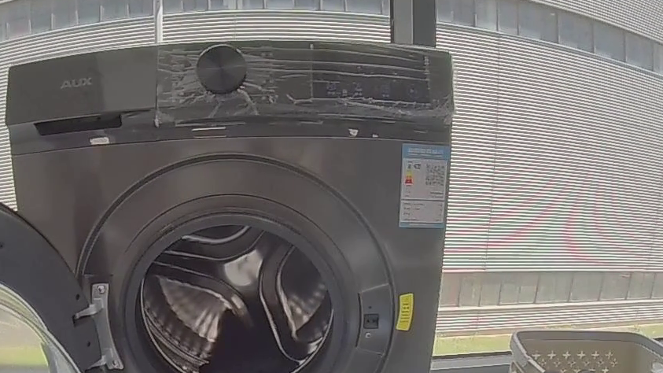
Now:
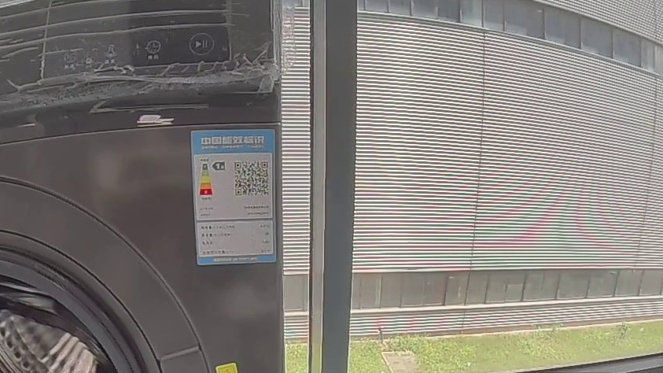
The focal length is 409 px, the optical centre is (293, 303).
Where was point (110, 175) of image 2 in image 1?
[348, 165]
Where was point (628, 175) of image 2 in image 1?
[641, 180]
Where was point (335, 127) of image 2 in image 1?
hidden
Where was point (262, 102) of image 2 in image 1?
[443, 129]
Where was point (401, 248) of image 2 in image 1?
[458, 237]
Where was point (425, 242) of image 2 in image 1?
[477, 233]
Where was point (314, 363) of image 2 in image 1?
hidden
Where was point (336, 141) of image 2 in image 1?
hidden
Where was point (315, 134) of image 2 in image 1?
hidden
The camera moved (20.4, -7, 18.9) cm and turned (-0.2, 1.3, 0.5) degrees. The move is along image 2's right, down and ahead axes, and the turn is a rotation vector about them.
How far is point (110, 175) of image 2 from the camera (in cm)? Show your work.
Same point in image 1: (348, 165)
Lens distortion: too large to triangulate
Estimated depth: about 30.4 cm
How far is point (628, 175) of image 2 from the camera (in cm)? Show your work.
Same point in image 1: (641, 180)
Lens distortion: too large to triangulate
Estimated depth: about 103.2 cm
